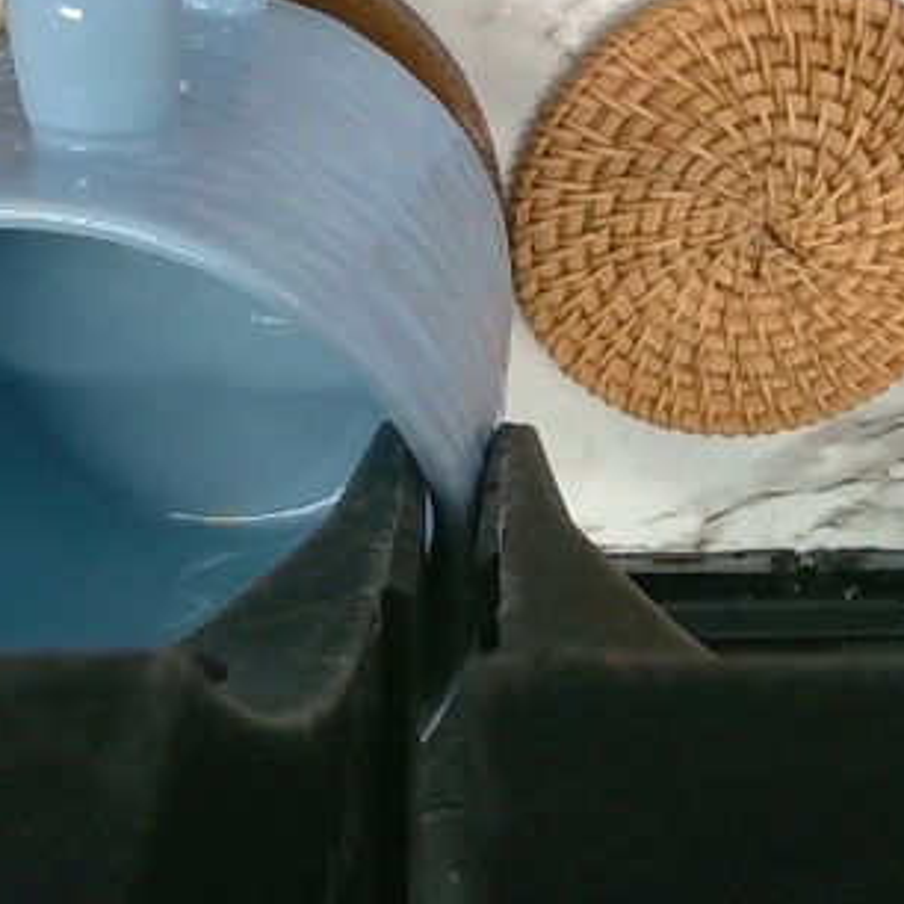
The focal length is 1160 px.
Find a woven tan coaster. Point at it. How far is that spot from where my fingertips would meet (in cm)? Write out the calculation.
Where the fingertips would meet: at (474, 452), depth ≈ 14.9 cm
Woven tan coaster: at (763, 181), depth ≈ 22.1 cm
Ahead = object depth − fingertip depth = 22.1 − 14.9 = 7.2 cm
Right of the fingertips ≈ 5.2 cm
Down from the fingertips ≈ -4.2 cm
Total distance = √(ahead² + right² + down²) = √(7.2² + 5.2² + (-4.2)²) = 9.8 cm
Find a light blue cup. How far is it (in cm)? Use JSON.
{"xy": [87, 338], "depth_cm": 17.3}
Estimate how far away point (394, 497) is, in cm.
11.4
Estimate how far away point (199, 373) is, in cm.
17.7
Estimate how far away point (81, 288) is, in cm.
17.0
